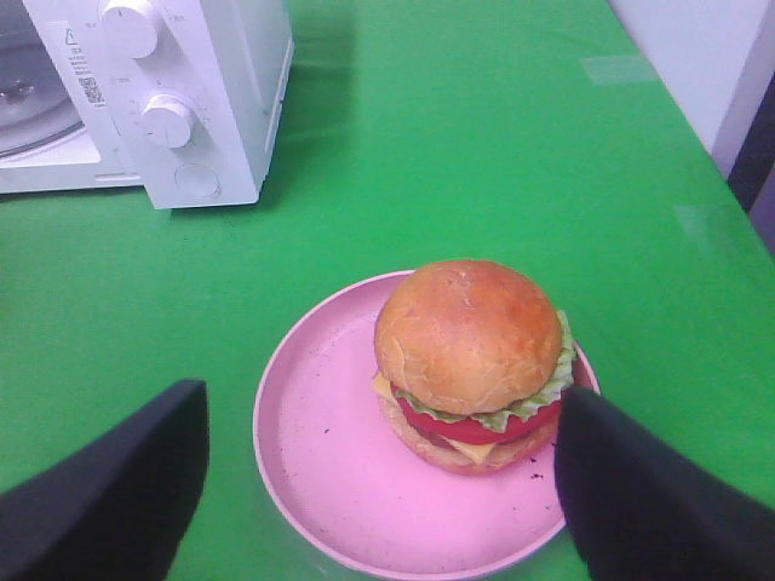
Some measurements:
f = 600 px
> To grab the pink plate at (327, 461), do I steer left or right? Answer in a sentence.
The pink plate at (327, 461) is positioned to the gripper's left.
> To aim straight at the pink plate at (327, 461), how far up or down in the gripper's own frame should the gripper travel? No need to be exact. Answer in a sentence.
In the gripper's frame, the pink plate at (327, 461) sits relative to its pointing line, up or down, at 18 cm down.
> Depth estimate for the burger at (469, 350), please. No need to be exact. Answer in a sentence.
In camera coordinates, the burger at (469, 350) has a depth of 32 cm.
